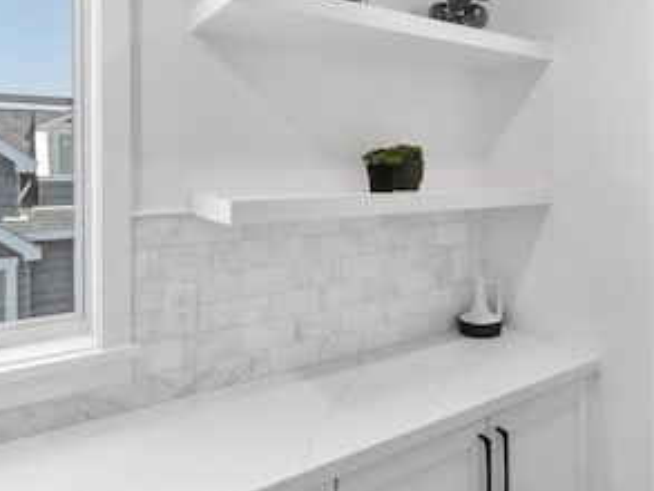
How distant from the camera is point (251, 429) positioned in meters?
1.43

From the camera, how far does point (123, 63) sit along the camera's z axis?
4.79 ft

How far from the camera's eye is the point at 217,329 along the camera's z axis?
1667 mm

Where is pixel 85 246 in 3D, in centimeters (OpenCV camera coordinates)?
(-60, -1, 160)

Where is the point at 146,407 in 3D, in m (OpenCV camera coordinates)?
(-0.43, 0.39, 1.59)

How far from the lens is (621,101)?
5.13 feet

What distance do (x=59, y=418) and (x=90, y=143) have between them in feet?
2.12

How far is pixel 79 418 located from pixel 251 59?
39.3 inches

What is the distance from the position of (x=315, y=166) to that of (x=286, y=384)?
24.8 inches

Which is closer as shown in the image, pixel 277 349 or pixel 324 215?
pixel 324 215

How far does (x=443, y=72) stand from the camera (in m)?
1.99

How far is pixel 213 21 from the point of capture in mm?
1451

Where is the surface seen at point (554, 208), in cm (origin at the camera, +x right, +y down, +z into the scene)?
(75, -12, 182)

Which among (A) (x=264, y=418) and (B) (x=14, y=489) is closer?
(B) (x=14, y=489)

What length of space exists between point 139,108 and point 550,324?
1.40 meters

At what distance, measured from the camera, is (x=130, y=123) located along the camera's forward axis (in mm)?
1493

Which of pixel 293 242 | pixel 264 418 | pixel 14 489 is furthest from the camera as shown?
pixel 293 242

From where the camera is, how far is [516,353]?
1.80 meters

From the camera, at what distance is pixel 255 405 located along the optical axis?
5.14 ft

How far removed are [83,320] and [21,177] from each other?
1.26 ft

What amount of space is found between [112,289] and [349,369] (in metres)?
0.69

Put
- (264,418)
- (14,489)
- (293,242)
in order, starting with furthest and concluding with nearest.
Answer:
(293,242), (264,418), (14,489)
